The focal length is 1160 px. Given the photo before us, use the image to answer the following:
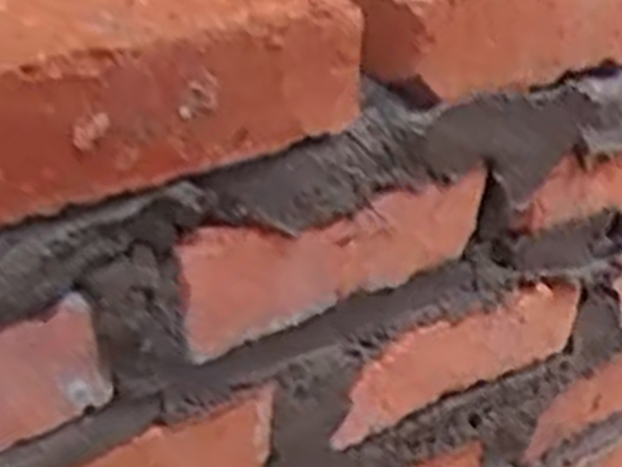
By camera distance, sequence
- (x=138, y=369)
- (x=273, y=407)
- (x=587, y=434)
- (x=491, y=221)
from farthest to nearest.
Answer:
(x=587, y=434)
(x=491, y=221)
(x=273, y=407)
(x=138, y=369)

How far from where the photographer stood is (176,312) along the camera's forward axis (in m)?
0.38

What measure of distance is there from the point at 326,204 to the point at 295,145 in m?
0.03

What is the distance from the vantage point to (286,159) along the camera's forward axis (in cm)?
38.6

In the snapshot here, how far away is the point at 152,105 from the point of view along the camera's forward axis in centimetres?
34.0

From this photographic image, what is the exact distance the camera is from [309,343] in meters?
0.43

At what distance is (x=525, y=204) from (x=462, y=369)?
77 mm

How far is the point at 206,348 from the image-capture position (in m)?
0.39

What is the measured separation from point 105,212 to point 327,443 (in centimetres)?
15.5

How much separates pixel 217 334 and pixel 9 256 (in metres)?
0.09

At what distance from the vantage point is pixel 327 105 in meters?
0.39

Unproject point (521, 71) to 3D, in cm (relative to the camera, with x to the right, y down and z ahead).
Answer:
(8.0, -6.2, 44.7)

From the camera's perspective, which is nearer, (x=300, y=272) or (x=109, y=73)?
(x=109, y=73)

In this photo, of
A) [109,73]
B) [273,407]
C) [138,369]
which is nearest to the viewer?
[109,73]

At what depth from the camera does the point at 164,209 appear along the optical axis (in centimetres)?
35.9

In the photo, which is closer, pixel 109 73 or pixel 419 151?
pixel 109 73

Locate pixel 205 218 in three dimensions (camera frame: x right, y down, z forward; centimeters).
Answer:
(-3.3, -0.5, 37.4)

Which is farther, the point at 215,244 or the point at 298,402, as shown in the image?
the point at 298,402

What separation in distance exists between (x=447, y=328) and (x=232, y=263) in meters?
0.12

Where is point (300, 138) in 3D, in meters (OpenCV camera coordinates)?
(-0.003, -0.031, 0.385)

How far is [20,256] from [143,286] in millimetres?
45

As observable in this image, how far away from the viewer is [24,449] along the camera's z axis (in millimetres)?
358

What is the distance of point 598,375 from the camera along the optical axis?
0.58 m
